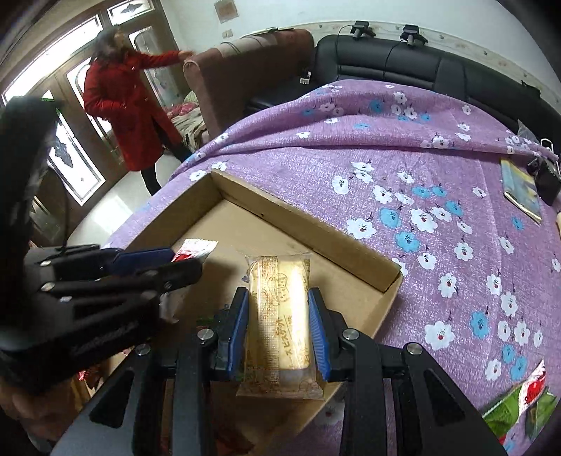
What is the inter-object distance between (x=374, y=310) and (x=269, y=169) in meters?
0.18

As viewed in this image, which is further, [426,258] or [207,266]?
[207,266]

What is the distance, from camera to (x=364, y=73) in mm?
913

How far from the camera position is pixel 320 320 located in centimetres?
8.8

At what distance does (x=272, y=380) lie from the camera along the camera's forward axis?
9.5 cm

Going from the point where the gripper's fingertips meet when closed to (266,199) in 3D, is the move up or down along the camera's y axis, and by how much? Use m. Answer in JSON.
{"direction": "up", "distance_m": 0.067}

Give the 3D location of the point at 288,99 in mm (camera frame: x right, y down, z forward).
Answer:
(55, -756, 1009)

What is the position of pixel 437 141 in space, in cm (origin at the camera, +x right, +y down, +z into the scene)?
(20.6, -12.4, 20.2)

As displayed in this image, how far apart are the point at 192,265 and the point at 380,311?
0.12m

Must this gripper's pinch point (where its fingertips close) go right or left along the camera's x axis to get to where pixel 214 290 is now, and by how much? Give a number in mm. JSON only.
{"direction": "left", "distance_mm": 53}

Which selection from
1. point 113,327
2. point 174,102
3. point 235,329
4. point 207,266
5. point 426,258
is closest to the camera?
point 113,327

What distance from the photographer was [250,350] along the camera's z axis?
0.10 m

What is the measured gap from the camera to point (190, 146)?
1443 millimetres

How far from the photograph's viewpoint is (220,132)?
1.15 m

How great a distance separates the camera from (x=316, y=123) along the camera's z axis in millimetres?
272

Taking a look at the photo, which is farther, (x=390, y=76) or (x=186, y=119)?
(x=186, y=119)

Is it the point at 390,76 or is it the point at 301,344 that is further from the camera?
the point at 390,76

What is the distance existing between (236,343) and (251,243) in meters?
0.12

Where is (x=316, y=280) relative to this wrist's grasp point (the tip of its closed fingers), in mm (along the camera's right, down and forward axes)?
(27, -4, 28)

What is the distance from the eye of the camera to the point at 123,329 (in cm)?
6.1

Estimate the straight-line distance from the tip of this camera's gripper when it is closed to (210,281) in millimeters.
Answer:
75

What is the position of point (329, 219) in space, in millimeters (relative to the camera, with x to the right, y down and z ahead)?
(46, -16, 189)

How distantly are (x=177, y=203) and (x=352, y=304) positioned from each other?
0.18 m

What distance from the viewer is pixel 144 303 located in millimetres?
75

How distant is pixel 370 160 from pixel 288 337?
21.2 centimetres

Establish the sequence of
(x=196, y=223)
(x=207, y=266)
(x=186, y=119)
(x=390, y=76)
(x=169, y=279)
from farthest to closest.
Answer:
(x=186, y=119) → (x=390, y=76) → (x=196, y=223) → (x=207, y=266) → (x=169, y=279)

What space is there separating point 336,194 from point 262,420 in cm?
19.9
